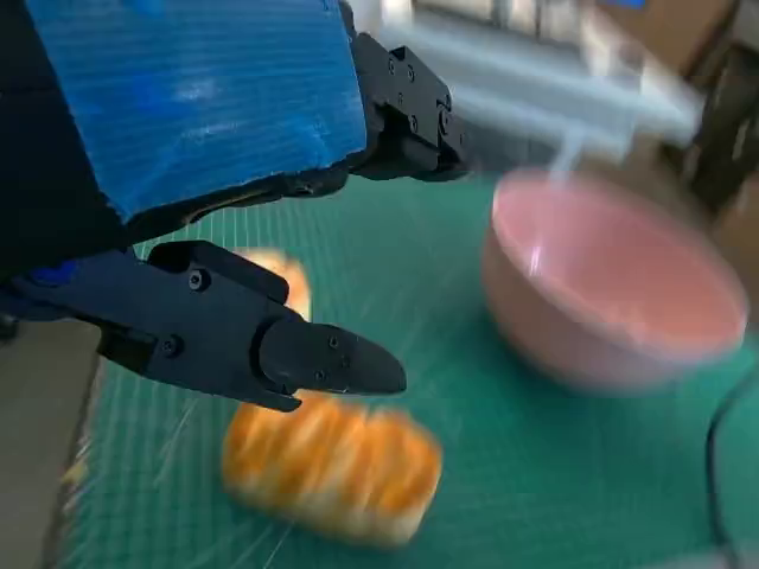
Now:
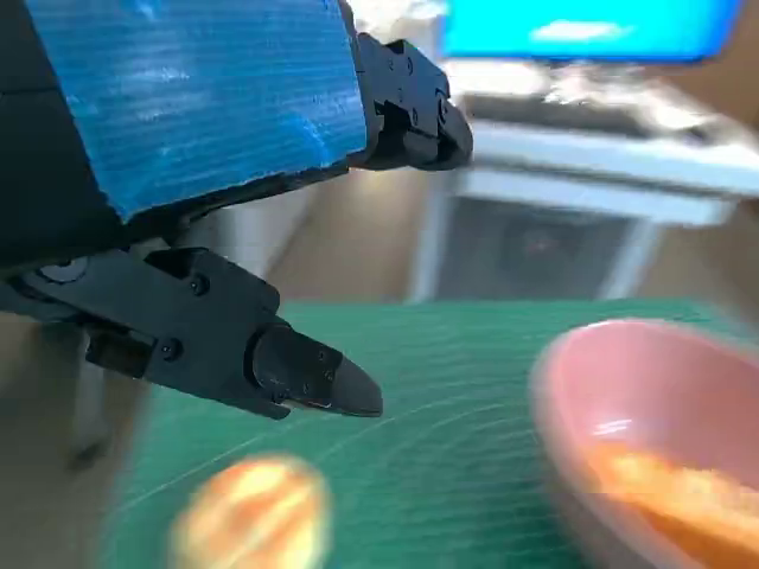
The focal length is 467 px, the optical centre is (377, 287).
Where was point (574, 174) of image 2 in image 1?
[514, 91]
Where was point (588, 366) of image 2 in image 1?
[528, 219]
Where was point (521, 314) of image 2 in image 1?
[466, 194]
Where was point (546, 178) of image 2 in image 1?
[488, 91]
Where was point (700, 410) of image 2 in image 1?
[605, 258]
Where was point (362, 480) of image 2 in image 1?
[341, 296]
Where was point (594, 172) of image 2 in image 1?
[531, 91]
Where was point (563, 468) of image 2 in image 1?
[513, 268]
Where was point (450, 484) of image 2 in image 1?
[412, 304]
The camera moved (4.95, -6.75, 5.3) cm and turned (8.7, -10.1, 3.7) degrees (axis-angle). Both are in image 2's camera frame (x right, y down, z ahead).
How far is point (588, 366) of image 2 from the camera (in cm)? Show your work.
Match in image 1: (528, 219)
Lens distortion: small
Corrected for the turn = (528, 219) rotated by (-8.7, 10.1, -3.7) degrees = (620, 275)
Shift in y = 275 - 366 = -91 px
Pixels from centre = 275 - 287 = -12 px
Depth = (focal length * move down - pixels from centre * move ahead) / shift = (467 * (-6.75) - (-12) * 5.3) / (-91) = (-3152.25 - (-63.6)) / (-91) = -3088.65 / (-91) = 33.9 cm
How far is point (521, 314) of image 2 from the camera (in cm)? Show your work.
Match in image 1: (466, 194)
Lens distortion: small
Corrected for the turn = (466, 194) rotated by (-8.7, 10.1, -3.7) degrees = (548, 255)
Shift in y = 255 - 314 = -59 px
Pixels from centre = 255 - 287 = -32 px
Depth = (focal length * move down - pixels from centre * move ahead) / shift = (467 * (-6.75) - (-32) * 5.3) / (-59) = (-3152.25 - (-169.6)) / (-59) = -2982.65 / (-59) = 50.6 cm
